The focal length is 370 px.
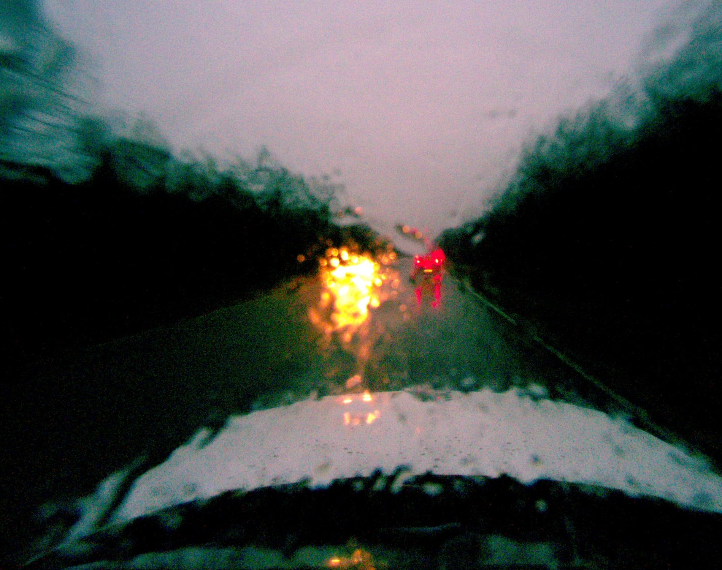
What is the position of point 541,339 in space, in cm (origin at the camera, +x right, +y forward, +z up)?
(312, 608, -93)

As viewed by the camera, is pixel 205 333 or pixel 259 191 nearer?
pixel 205 333

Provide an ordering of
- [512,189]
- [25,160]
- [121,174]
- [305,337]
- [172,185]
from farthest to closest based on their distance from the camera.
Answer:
[512,189]
[172,185]
[121,174]
[25,160]
[305,337]

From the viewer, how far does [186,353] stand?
21.2 feet

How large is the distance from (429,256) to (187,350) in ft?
56.1

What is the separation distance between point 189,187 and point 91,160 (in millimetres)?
3874

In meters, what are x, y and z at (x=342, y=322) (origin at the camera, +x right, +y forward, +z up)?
(-0.36, 8.47, -0.80)

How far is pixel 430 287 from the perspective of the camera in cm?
2178

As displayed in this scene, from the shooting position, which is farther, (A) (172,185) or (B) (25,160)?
(A) (172,185)

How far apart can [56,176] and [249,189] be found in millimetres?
10014

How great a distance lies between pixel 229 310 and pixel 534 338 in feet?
27.9

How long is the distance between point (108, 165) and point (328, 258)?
2886 cm

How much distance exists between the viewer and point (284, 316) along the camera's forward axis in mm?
9859

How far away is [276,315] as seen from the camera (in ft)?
32.6

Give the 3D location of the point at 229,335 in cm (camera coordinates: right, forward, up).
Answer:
(-245, 767, -91)

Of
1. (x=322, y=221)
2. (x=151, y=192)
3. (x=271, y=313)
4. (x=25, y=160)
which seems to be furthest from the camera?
(x=322, y=221)

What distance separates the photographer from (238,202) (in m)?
22.5

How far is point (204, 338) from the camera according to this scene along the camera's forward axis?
7.51m

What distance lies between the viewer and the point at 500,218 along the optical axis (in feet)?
97.0

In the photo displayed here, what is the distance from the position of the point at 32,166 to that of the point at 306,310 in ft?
27.6

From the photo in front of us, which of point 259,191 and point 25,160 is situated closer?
point 25,160

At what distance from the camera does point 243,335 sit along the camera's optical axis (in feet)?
25.5

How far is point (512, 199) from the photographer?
89.3ft
